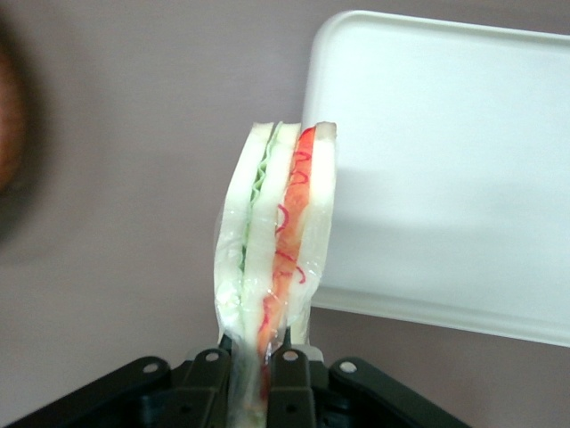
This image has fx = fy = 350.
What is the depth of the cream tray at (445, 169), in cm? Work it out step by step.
Physical size ≈ 27.7 cm
Edges: (435, 20), (435, 325)
Size in pixels = 325 - 20 = 305 px
Depth = focal length · physical size / size in pixels = 350 · 27.7 / 305 = 31.8 cm
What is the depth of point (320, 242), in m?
0.141
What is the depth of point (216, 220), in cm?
33.9
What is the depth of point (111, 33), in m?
0.313
